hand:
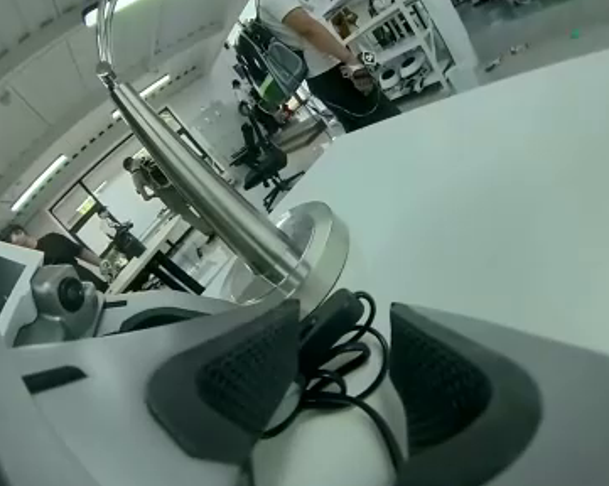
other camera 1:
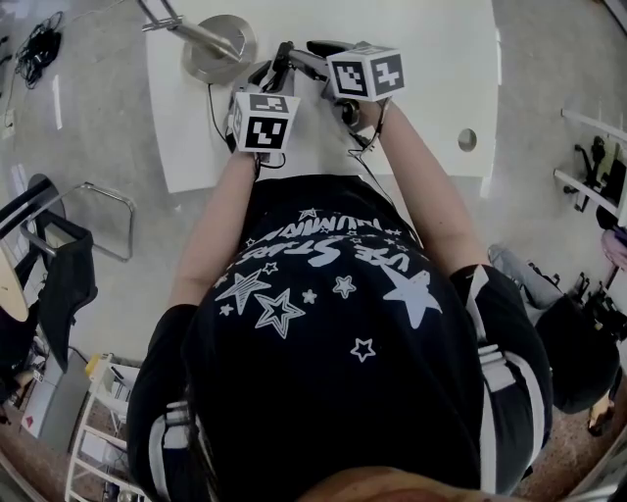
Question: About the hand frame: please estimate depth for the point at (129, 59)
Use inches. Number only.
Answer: 114.9

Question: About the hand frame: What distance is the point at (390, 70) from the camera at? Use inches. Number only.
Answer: 97.6

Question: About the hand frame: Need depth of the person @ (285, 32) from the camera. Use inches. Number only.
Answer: 37.0

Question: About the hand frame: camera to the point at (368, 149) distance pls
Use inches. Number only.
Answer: 13.8

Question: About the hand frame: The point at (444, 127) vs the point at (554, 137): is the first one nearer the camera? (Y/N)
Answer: N

